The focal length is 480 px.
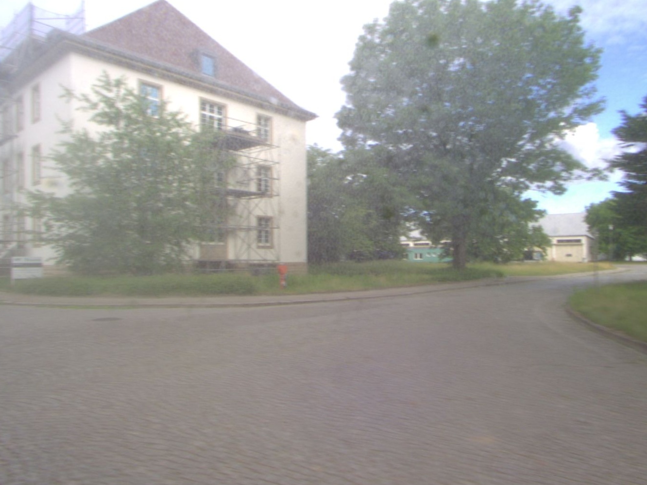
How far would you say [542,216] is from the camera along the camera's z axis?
32.6 metres

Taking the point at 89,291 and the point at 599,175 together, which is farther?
the point at 599,175

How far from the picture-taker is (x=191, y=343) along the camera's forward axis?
8.51 meters

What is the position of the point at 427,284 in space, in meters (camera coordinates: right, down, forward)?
(5.51, 2.16, 25.00)

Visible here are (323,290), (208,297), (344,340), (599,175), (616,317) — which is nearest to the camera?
(344,340)

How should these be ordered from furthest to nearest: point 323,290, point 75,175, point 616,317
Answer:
point 75,175 > point 323,290 > point 616,317

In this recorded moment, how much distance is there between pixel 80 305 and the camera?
1666 cm

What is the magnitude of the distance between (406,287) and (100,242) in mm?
13843

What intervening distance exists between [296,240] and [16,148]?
19098mm

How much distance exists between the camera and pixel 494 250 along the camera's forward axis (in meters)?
57.3

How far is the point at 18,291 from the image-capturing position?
68.7 ft

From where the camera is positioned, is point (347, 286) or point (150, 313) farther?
point (347, 286)

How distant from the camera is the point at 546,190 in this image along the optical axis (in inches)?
1367

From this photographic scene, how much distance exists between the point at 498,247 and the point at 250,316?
52.0 meters

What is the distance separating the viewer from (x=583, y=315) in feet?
39.2

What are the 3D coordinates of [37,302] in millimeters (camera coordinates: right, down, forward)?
(-10007, 2022, 17228)

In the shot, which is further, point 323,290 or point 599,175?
point 599,175

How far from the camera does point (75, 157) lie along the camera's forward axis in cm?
2175

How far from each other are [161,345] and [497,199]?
106ft

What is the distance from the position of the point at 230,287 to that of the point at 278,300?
7.35 feet

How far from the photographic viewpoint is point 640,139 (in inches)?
754

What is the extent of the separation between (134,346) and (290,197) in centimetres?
2833

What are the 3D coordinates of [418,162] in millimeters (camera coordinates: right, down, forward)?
(6365, -5080, 31489)
